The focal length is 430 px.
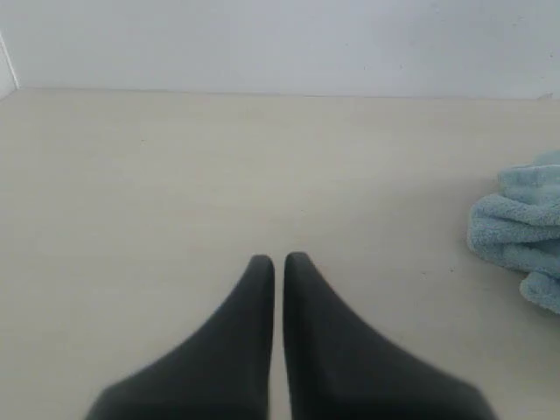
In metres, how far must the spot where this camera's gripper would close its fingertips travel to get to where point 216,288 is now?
0.239

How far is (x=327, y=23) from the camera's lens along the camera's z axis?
58.5 cm

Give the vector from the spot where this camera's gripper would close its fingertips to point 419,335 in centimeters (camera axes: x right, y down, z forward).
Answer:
(10.0, 7.3, 19.3)

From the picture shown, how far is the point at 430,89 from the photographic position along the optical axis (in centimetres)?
63.6

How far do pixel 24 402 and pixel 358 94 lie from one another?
0.545 m

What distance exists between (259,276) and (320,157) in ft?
1.391

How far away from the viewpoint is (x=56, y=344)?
30.7cm

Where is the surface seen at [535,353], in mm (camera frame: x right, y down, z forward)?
(178, 113, 300)

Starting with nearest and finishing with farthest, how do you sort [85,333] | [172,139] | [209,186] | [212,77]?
1. [85,333]
2. [209,186]
3. [172,139]
4. [212,77]

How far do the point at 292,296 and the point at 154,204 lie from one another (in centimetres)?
37.2

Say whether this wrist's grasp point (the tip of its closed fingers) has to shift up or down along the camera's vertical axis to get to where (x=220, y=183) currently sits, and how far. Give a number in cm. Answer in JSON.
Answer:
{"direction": "up", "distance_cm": 4.0}

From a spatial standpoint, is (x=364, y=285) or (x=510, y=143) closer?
(x=364, y=285)

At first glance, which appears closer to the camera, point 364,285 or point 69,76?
point 364,285

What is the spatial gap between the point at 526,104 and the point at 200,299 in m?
0.556

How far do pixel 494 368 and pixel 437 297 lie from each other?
6.3 cm

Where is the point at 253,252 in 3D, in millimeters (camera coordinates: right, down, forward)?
(-22, 55, 382)

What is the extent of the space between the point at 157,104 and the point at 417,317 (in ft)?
1.585

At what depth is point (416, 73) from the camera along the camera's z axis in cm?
62.1

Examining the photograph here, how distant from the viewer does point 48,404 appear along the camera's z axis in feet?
0.890

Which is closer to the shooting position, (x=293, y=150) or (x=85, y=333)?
(x=85, y=333)

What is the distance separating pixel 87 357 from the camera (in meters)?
0.299

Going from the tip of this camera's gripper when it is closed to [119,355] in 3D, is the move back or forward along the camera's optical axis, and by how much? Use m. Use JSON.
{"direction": "forward", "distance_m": 0.180}

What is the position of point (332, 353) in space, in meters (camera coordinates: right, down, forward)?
(0.009, 0.025, 0.068)

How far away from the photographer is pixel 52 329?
317mm

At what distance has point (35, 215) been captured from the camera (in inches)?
16.78

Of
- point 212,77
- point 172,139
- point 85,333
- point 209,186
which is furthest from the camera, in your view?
point 212,77

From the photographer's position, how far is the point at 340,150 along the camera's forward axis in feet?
1.738
